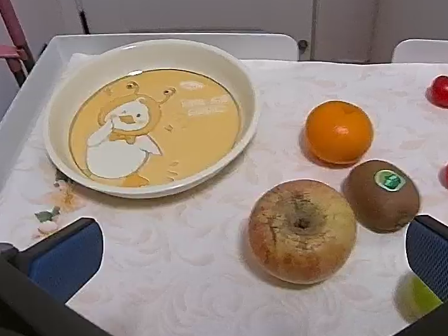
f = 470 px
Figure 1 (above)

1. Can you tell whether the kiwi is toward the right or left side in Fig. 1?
right
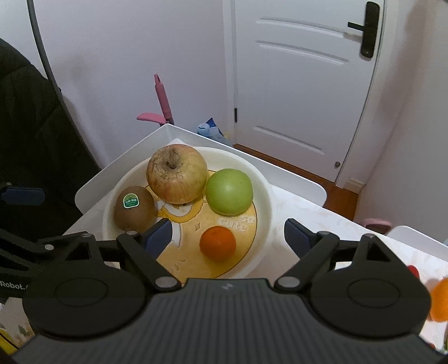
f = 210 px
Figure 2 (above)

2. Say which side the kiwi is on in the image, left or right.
left
